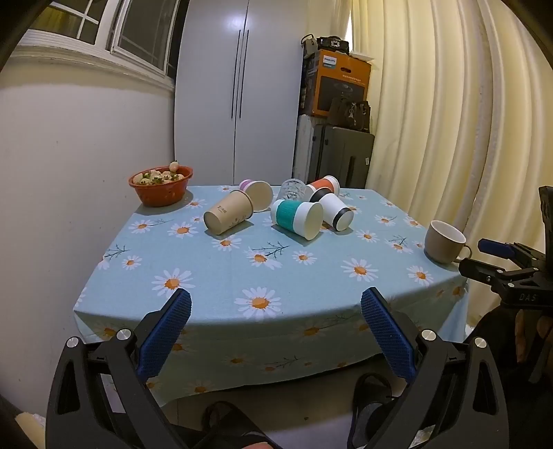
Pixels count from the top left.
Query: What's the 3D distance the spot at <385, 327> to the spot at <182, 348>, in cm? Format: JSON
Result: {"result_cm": 27.3}
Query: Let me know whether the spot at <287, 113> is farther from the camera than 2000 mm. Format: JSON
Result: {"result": false}
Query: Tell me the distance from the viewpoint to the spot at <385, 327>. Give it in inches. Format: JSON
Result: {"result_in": 3.2}
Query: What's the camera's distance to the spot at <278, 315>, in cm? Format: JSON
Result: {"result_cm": 25.7}
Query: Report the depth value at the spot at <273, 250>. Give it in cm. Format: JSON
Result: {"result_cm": 38.2}
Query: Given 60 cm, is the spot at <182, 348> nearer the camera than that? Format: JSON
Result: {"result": true}
